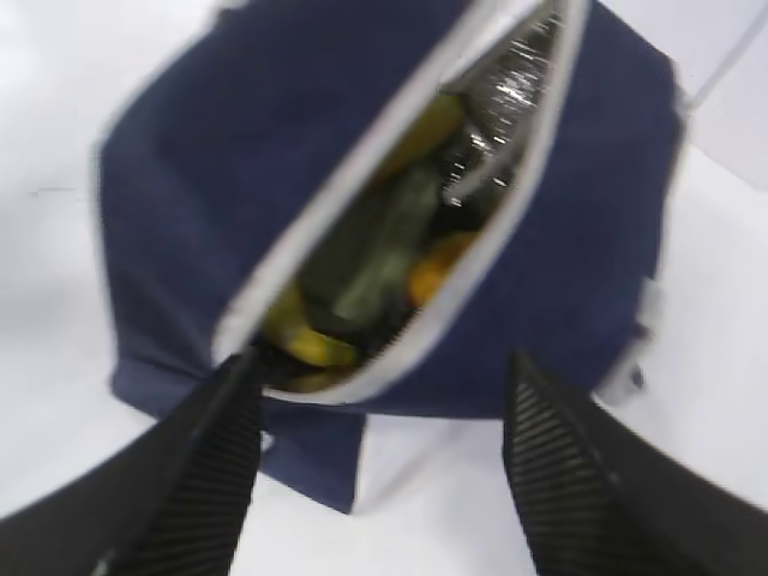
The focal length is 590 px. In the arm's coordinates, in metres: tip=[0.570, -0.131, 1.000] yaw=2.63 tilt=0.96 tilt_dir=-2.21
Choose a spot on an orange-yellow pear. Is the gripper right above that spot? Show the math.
Orange-yellow pear: pixel (435, 270)
Going straight down, the gripper lands at: (298, 518)
Error right in the image ≈ 0.063 m
Error up in the image ≈ 0.120 m
Image right, in the arm's axes = (cos(yaw), sin(yaw)) = (cos(2.63), sin(2.63)) = (-0.872, 0.490)
Image up, in the arm's axes = (-sin(yaw), cos(yaw)) = (-0.490, -0.872)
Move = error right * image right + error up * image up = 0.063 * (-0.872, 0.490) + 0.120 * (-0.490, -0.872) = (-0.114, -0.074) m
Goal = tip + move = (0.570, -0.131) + (-0.114, -0.074) = (0.456, -0.205) m
Distance to move = sqrt((-0.114)^2 + (-0.074)^2) = 0.136 m
Lined up (within 0.02 m)? 0.136 >= 0.02, so no
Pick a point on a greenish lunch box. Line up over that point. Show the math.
Greenish lunch box: pixel (378, 246)
Going straight down, the gripper lands at: (298, 518)
Error right in the image ≈ 0.030 m
Error up in the image ≈ 0.127 m
Image right, in the arm's axes = (cos(yaw), sin(yaw)) = (cos(2.63), sin(2.63)) = (-0.872, 0.490)
Image up, in the arm's axes = (-sin(yaw), cos(yaw)) = (-0.490, -0.872)
Move = error right * image right + error up * image up = 0.030 * (-0.872, 0.490) + 0.127 * (-0.490, -0.872) = (-0.088, -0.096) m
Goal = tip + move = (0.570, -0.131) + (-0.088, -0.096) = (0.482, -0.227) m
Distance to move = sqrt((-0.088)^2 + (-0.096)^2) = 0.130 m
Already lined up (within 0.02 m)? 0.130 >= 0.02, so no
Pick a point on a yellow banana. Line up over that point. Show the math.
Yellow banana: pixel (306, 342)
Going straight down, the gripper lands at: (298, 518)
Error right in the image ≈ -0.008 m
Error up in the image ≈ 0.055 m
Image right, in the arm's axes = (cos(yaw), sin(yaw)) = (cos(2.63), sin(2.63)) = (-0.872, 0.490)
Image up, in the arm's axes = (-sin(yaw), cos(yaw)) = (-0.490, -0.872)
Move = error right * image right + error up * image up = -0.008 * (-0.872, 0.490) + 0.055 * (-0.490, -0.872) = (-0.020, -0.052) m
Goal = tip + move = (0.570, -0.131) + (-0.020, -0.052) = (0.550, -0.183) m
Distance to move = sqrt((-0.020)^2 + (-0.052)^2) = 0.056 m
Already lined up (within 0.02 m)? 0.056 >= 0.02, so no
